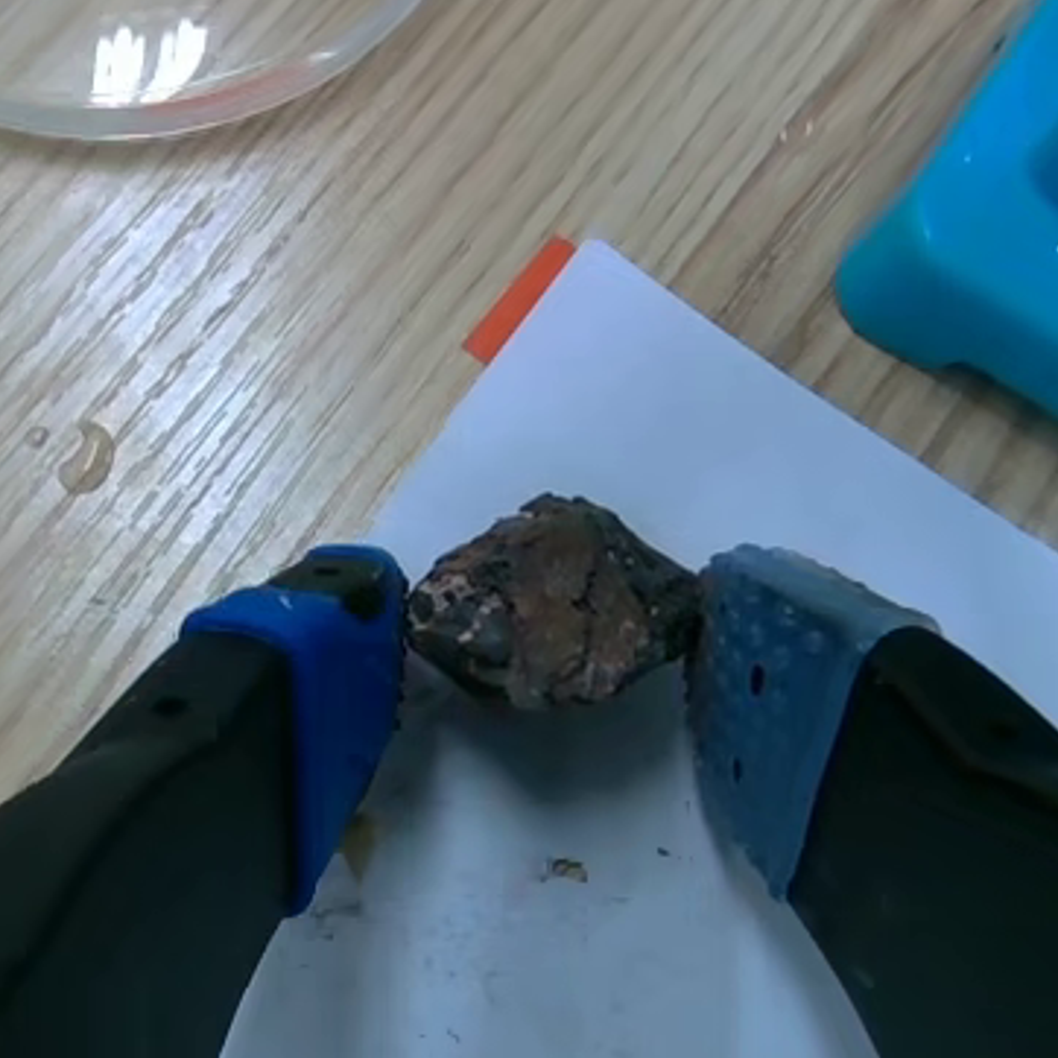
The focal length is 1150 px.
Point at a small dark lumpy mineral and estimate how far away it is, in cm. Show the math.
Pixel: (556, 609)
Edges: (466, 546), (639, 677)
Span in the image = √((639 - 466)² + (677 - 546)²) = 217 px
Physical span ≈ 2.3 cm
Depth = focal length × physical span / span in the image = 1150 × 2.3 / 217 = 12.2 cm
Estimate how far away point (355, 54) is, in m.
0.145
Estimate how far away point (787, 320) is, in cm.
13.5
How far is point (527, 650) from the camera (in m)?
0.120
